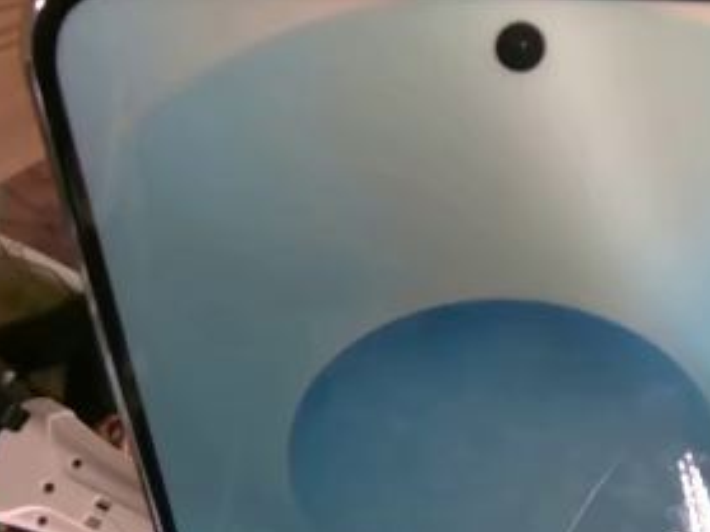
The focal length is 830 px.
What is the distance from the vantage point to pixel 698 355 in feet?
0.227

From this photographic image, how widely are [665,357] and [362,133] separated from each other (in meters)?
0.033

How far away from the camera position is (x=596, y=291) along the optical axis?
0.225 feet

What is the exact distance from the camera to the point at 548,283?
69 mm

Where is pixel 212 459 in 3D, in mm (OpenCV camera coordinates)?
(-14, 19, 84)

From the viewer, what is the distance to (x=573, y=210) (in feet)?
0.216

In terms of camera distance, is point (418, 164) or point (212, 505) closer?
point (418, 164)

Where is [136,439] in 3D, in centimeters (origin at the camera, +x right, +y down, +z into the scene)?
(-2.1, 1.7, 8.5)

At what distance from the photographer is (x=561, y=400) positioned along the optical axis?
0.074 meters

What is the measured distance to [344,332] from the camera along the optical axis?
7.5 cm

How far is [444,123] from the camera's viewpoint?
0.065m

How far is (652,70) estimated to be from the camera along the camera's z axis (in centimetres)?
6.0

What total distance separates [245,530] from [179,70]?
4.8 centimetres

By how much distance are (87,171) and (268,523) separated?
0.039 meters

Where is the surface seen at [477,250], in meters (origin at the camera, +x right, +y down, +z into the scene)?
(0.010, -0.001, 0.069)

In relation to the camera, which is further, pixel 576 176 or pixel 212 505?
pixel 212 505

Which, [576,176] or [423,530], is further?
[423,530]

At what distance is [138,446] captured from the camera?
3.34 inches

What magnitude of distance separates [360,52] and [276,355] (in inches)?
1.13
